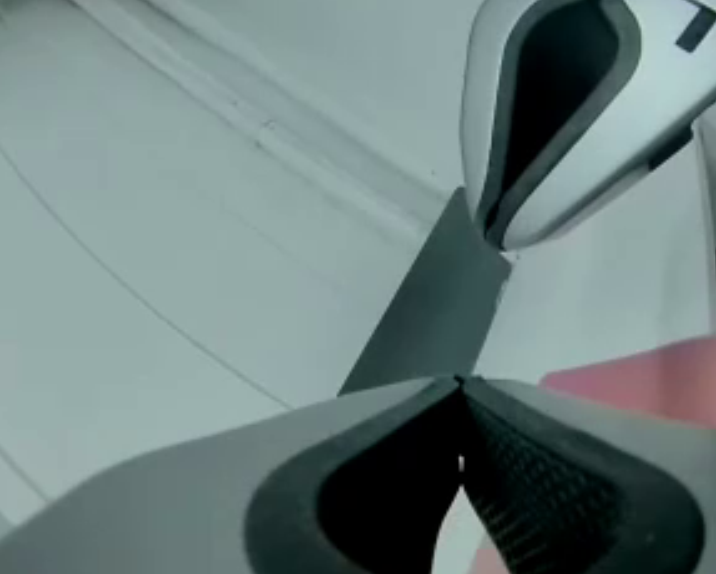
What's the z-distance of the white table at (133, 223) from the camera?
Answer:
Approximately 95.1 centimeters.
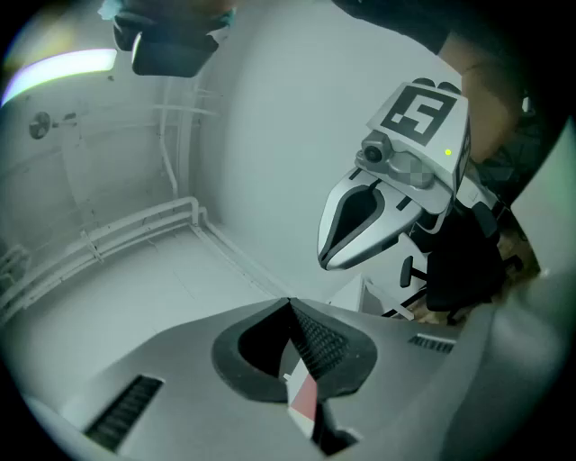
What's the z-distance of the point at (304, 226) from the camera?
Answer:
Approximately 135.8 centimeters.
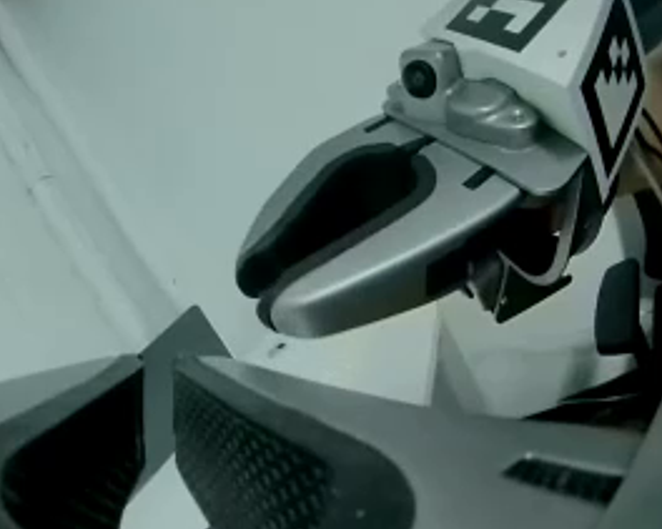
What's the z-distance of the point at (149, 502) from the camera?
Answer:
Approximately 76.4 centimeters.
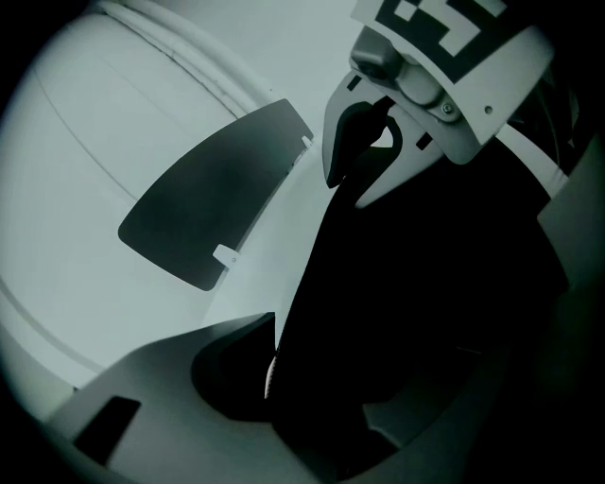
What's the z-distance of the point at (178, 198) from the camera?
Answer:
Approximately 24.7 centimeters.
